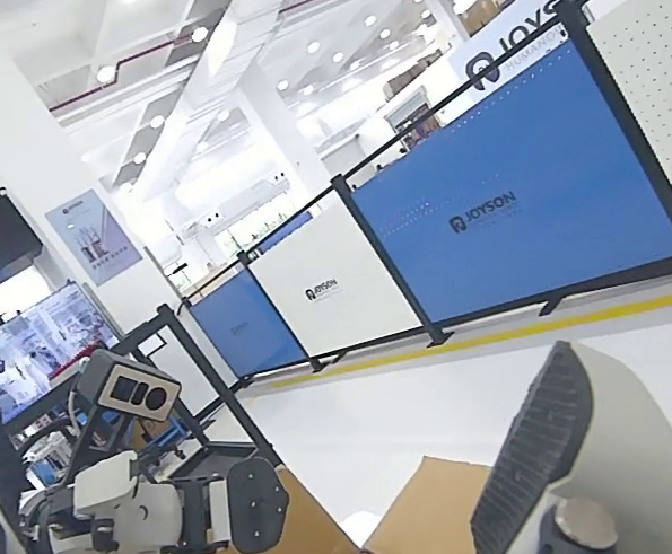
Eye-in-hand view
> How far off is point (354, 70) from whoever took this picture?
24.2 ft
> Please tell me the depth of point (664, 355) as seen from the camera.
6.4 ft
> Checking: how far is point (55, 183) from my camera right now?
11.0 ft
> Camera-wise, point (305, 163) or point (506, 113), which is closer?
point (506, 113)
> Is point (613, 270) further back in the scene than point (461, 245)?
no
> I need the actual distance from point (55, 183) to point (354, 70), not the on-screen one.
16.2 ft
